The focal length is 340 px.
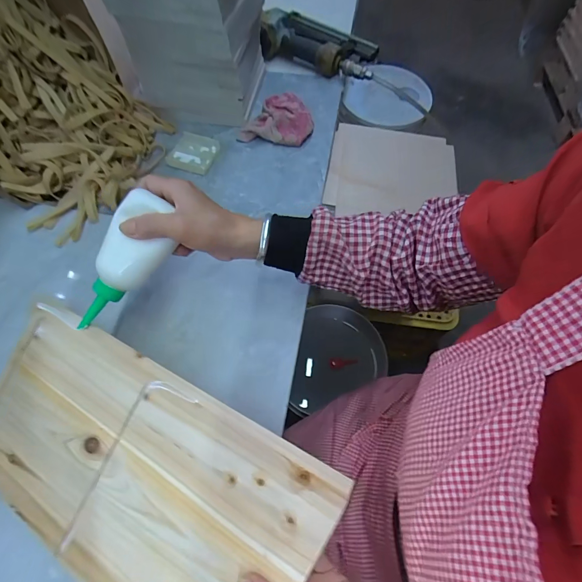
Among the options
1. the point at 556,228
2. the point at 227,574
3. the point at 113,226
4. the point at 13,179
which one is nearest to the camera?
the point at 556,228

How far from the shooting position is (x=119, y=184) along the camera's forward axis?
0.518 m

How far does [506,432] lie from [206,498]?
24.1 cm

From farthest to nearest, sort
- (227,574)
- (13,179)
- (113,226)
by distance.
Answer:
(13,179) → (113,226) → (227,574)

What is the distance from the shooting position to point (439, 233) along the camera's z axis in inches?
12.44

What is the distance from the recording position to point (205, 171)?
22.10 inches

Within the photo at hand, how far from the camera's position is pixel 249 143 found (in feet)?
1.945

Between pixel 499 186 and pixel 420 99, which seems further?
pixel 420 99

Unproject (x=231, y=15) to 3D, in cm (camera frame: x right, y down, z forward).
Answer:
(-9.6, -44.7, 54.6)

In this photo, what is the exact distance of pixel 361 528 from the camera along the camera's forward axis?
401 millimetres

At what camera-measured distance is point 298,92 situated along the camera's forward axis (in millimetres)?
655

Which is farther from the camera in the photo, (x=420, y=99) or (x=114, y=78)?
(x=420, y=99)

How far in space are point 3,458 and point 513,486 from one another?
0.444 metres

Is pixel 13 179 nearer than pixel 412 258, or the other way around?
pixel 412 258

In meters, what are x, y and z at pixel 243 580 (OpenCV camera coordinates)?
(-0.037, 0.225, 0.262)

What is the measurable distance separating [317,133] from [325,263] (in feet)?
1.108

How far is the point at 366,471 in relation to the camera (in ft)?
1.392

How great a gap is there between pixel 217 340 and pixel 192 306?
0.061 m

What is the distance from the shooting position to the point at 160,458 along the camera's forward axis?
0.305 m

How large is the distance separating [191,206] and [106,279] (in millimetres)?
114

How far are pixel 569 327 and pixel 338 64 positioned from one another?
671 mm

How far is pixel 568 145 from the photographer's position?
0.225 metres

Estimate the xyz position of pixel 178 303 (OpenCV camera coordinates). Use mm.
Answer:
(-151, 16, 455)
